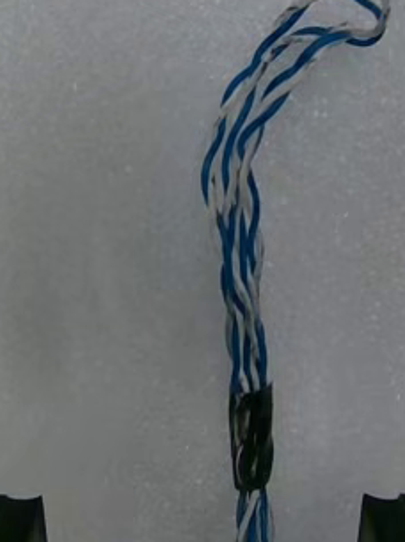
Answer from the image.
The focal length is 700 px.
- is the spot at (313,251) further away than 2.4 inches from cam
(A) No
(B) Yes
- (B)
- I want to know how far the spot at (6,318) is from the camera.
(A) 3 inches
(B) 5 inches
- (B)
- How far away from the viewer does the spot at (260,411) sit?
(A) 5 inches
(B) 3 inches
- (A)
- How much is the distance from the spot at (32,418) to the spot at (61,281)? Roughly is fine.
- 1 inch.
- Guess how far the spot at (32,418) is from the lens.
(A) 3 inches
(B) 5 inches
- (B)
